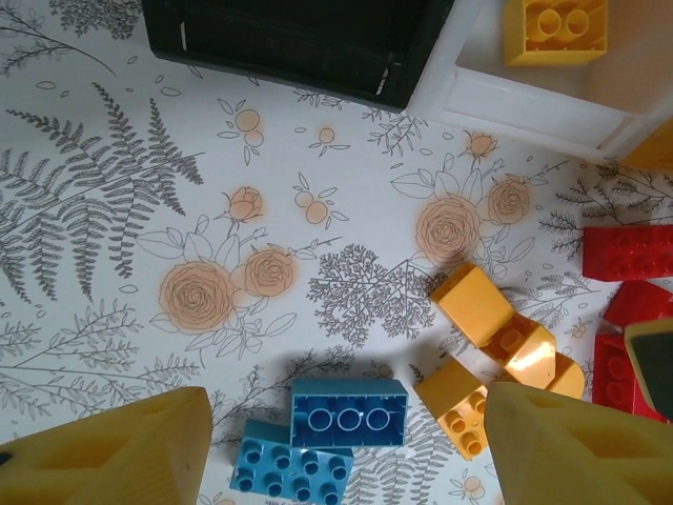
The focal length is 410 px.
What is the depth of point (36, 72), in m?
0.202
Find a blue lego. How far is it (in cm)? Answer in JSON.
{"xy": [271, 468], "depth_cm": 22.3}
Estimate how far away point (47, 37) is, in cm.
20.1
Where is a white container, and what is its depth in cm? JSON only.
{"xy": [592, 110], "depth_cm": 20.0}
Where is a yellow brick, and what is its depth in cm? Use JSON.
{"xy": [468, 297], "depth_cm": 23.1}
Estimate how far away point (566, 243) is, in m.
0.252
